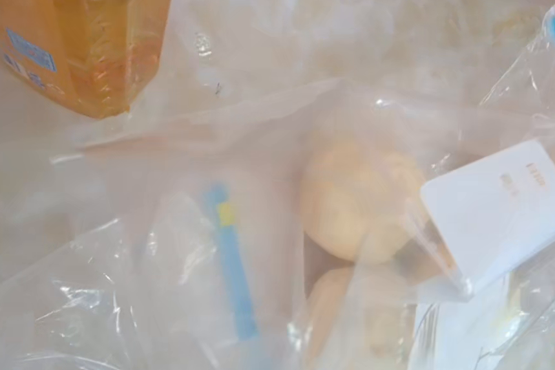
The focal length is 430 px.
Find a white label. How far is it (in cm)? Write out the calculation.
Location: (499, 206)
Edges: (476, 161), (529, 258)
Span in the image = sqrt((529 - 476)^2 + (258 - 161)^2) = 111 px
Real span: about 4.8 cm
Depth = focal length * real span / span in the image = 430 * 4.8 / 111 = 18.6 cm
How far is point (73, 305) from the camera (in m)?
0.230
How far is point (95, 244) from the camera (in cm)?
23.8
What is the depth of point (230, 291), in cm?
26.4
